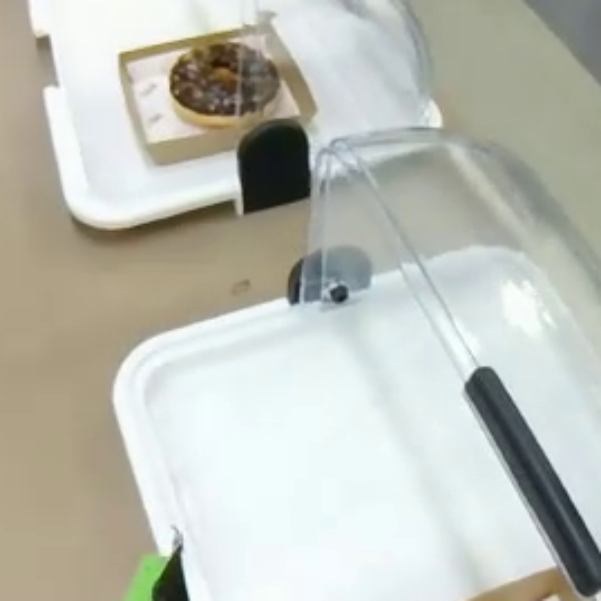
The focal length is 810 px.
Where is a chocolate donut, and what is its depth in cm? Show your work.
Position in the image: (222, 77)
Opposite edges: (170, 79), (280, 79)
Apparent size = 280 - 170 = 110 px
True size ≈ 9.2 cm
Distance from the camera = focal length * true size / apparent size = 810 * 9.2 / 110 = 67.7 cm
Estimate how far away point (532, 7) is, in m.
2.43
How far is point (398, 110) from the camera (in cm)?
65.2
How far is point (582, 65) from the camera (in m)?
2.23
